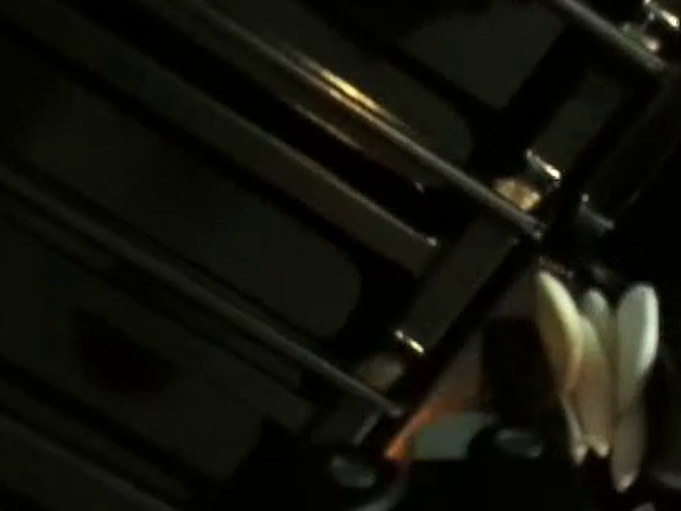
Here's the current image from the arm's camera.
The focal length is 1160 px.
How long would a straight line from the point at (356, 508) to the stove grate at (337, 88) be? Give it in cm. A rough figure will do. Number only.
21
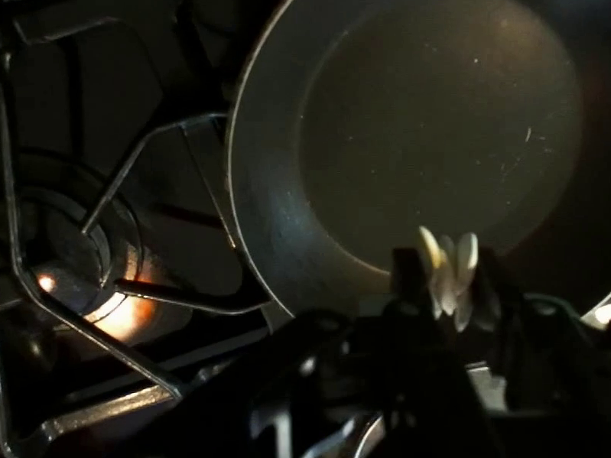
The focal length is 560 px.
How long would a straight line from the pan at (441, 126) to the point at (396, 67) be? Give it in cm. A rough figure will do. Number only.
4
